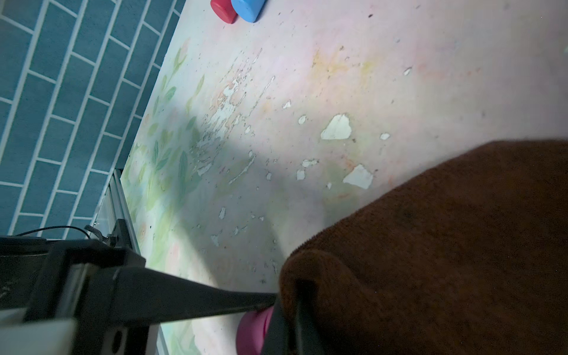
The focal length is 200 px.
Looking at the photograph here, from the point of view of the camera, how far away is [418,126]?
0.333 feet

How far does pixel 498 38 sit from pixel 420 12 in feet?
0.139

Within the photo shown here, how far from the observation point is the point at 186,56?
35.1 cm

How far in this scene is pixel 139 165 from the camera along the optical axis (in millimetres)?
397

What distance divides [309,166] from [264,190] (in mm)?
44

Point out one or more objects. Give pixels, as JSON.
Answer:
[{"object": "cloth", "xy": [445, 245]}, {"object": "tube", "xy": [253, 333]}]

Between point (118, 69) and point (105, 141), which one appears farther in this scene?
point (105, 141)

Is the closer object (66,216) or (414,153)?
(414,153)

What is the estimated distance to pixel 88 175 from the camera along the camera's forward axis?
1.641ft

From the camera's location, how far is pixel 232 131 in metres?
0.207

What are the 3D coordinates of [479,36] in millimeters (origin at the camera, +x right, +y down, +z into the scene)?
(92, -64, 94)

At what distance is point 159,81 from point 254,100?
1.223 ft

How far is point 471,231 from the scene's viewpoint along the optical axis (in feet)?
0.232

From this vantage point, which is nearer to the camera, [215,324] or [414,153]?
[414,153]

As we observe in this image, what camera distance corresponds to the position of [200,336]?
17.2 centimetres

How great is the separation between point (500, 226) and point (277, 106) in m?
0.151

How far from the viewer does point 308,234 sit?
4.99 inches

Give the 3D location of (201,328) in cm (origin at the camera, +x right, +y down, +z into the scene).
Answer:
(-7.3, 11.9, 17.3)
